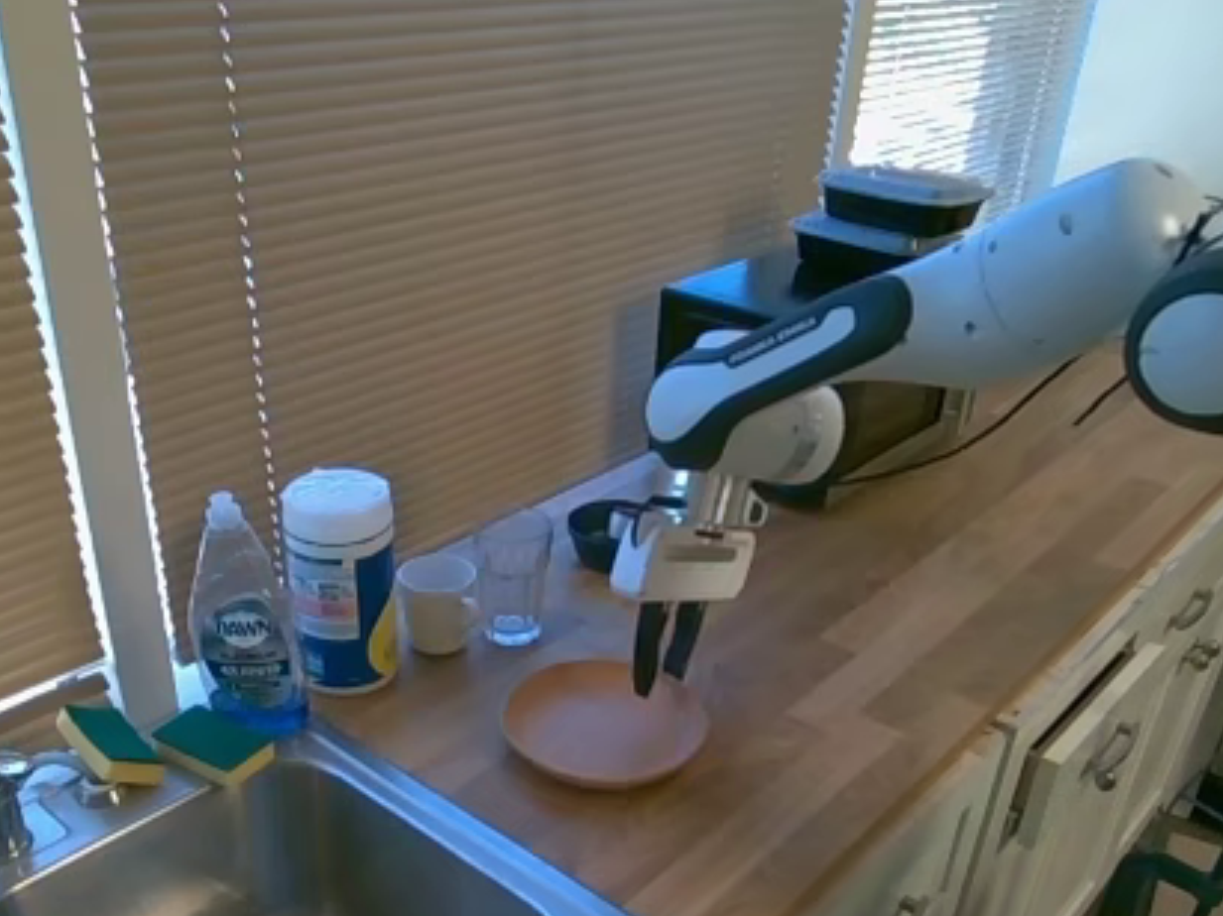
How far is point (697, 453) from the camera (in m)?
0.971
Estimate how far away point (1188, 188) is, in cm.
72.3
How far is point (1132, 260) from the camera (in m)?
0.729
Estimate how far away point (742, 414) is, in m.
0.936
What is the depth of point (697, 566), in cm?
113.6
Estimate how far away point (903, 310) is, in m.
0.829
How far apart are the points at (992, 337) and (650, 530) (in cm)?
33.8
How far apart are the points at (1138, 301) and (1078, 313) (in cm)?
3.3
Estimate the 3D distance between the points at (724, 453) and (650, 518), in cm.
11.8
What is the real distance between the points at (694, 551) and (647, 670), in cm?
12.2
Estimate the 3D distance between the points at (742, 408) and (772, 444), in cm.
7.4
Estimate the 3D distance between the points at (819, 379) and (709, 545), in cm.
28.8
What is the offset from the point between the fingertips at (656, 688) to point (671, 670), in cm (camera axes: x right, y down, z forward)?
1.8, -1.7, 1.8
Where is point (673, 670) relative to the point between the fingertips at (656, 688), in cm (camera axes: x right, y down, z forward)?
2.1, -1.7, 1.6
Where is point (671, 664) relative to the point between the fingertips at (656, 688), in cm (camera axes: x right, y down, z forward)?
1.8, -2.3, 1.8
